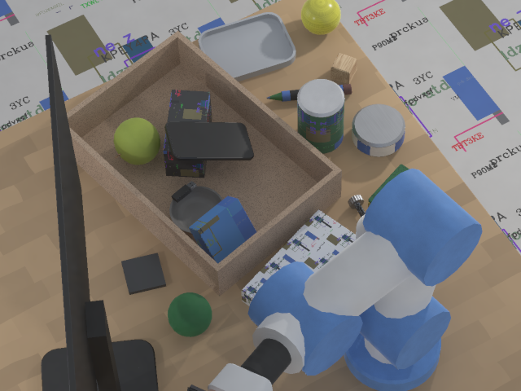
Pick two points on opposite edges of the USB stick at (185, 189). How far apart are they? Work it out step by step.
True size ~ 4.4 cm
Edge pixels: (173, 200), (194, 183)
Apparent size = sqrt((194 - 173)**2 + (200 - 183)**2) = 27 px
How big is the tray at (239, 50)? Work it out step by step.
True size ~ 13.5 cm
Edge pixels: (212, 59), (288, 35)
Apparent size = sqrt((288 - 212)**2 + (59 - 35)**2) = 80 px
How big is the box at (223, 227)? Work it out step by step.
True size ~ 8.8 cm
Edge pixels: (200, 247), (245, 211)
Apparent size = sqrt((245 - 200)**2 + (247 - 211)**2) = 58 px
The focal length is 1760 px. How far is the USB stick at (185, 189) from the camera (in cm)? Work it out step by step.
Distance from the camera = focal length * true size / apparent size = 1760 * 4.4 / 27 = 286.8 cm
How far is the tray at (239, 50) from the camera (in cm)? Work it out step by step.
Distance from the camera = focal length * true size / apparent size = 1760 * 13.5 / 80 = 297.0 cm
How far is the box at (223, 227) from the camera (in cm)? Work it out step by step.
Distance from the camera = focal length * true size / apparent size = 1760 * 8.8 / 58 = 267.0 cm
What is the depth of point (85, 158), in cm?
277.9
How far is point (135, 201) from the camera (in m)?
2.719
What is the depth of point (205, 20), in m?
3.761
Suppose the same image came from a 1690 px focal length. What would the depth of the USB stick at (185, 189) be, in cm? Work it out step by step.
Distance from the camera = focal length * true size / apparent size = 1690 * 4.4 / 27 = 275.4 cm
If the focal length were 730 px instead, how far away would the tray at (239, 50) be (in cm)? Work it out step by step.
Distance from the camera = focal length * true size / apparent size = 730 * 13.5 / 80 = 123.2 cm
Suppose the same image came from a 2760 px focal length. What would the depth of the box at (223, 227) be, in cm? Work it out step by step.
Distance from the camera = focal length * true size / apparent size = 2760 * 8.8 / 58 = 418.8 cm
